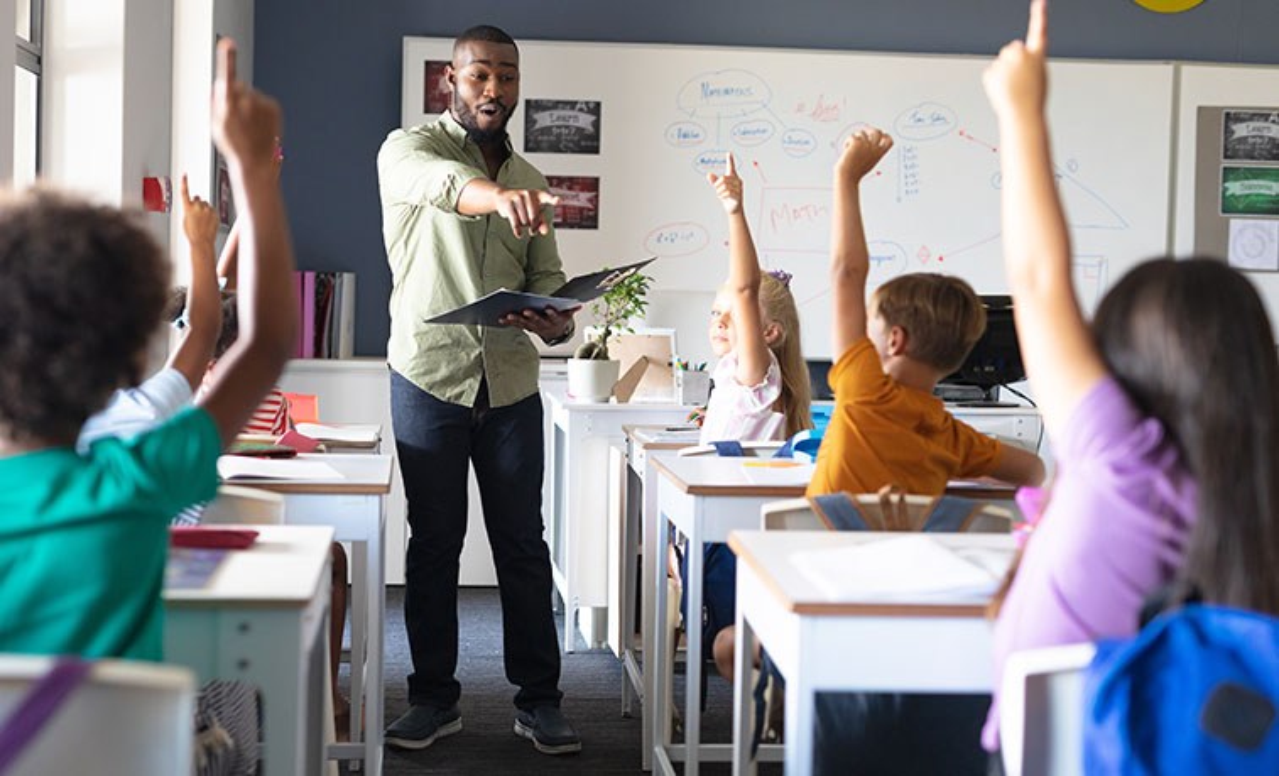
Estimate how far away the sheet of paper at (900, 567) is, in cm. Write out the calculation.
Edge pixels: (790, 564), (1010, 564)
Real size ~ 25.9 cm
Size in pixels = 1010 - 790 = 220 px
Focal length ~ 1270 px
Distance from the camera = focal length * real size / size in pixels = 1270 * 25.9 / 220 = 149.5 cm
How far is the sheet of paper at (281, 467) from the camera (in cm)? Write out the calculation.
Edge pixels: (217, 471), (342, 474)
Real size ~ 24.3 cm
Size in pixels = sqrt((342 - 217)**2 + (474 - 471)**2) = 125 px
Distance from the camera = focal length * real size / size in pixels = 1270 * 24.3 / 125 = 246.9 cm
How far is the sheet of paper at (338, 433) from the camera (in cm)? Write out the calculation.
Edge pixels: (297, 431), (381, 433)
Real size ~ 23.3 cm
Size in pixels = sqrt((381 - 297)**2 + (433 - 431)**2) = 84 px
Distance from the camera = focal length * real size / size in pixels = 1270 * 23.3 / 84 = 352.3 cm
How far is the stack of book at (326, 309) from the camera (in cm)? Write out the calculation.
Edge pixels: (325, 272), (325, 359)
Real size ~ 34.3 cm
Size in pixels = 359 - 272 = 87 px
Distance from the camera = focal length * real size / size in pixels = 1270 * 34.3 / 87 = 500.7 cm
